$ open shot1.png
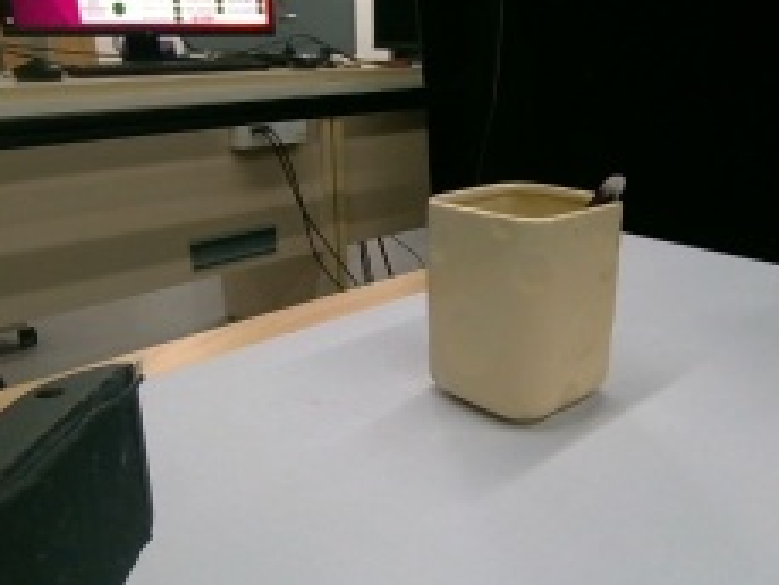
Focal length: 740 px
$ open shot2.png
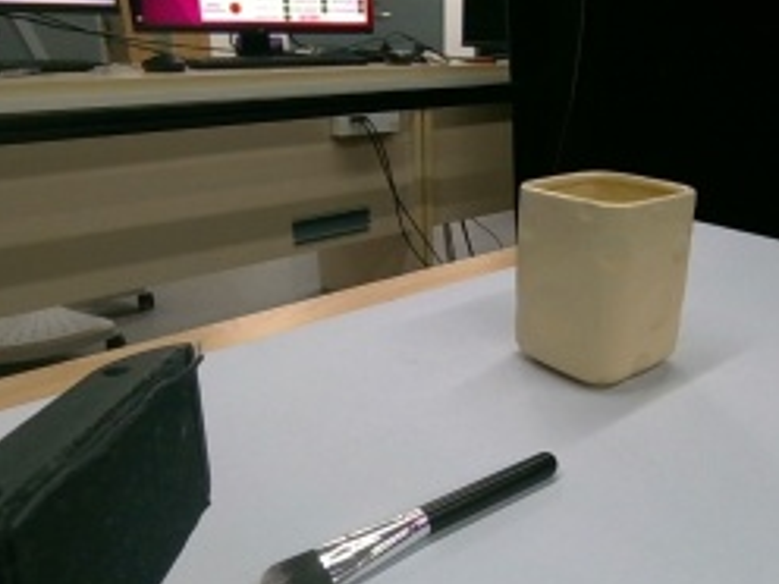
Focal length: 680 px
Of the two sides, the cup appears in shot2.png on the right.
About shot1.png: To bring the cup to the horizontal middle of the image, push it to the left.
